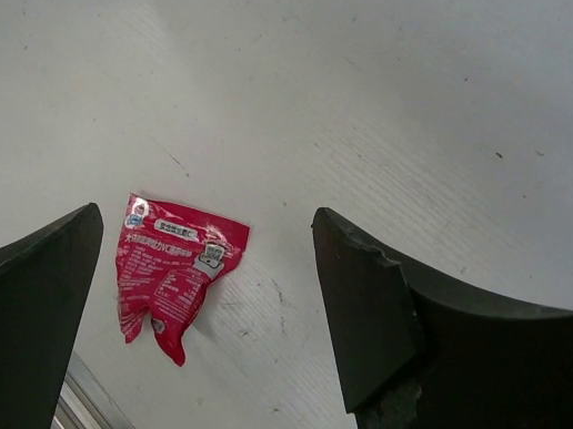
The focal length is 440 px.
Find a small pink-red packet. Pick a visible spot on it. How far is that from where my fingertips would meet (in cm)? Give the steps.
Where the fingertips would meet: pixel (206, 217), depth ≈ 14.9 cm
Small pink-red packet: pixel (176, 248), depth ≈ 30.4 cm
Forward = object depth − fingertip depth = 30.4 − 14.9 = 15.5 cm
Right of the fingertips ≈ -2.8 cm
Down from the fingertips ≈ 3.9 cm
Distance = √(forward² + right² + down²) = √(15.5² + (-2.8)² + 3.9²) = 16.2 cm
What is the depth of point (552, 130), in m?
0.26
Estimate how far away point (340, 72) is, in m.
0.29
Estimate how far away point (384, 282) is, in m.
0.09
